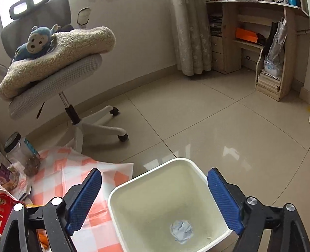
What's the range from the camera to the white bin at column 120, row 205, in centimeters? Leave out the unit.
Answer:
33.3
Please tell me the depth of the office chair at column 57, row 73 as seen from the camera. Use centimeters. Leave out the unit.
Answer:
45.2
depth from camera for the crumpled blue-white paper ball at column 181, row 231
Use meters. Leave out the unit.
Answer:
0.384
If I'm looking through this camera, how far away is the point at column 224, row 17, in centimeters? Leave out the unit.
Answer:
94.2
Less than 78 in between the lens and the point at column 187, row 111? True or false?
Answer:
True
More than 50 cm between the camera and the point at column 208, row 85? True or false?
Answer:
True
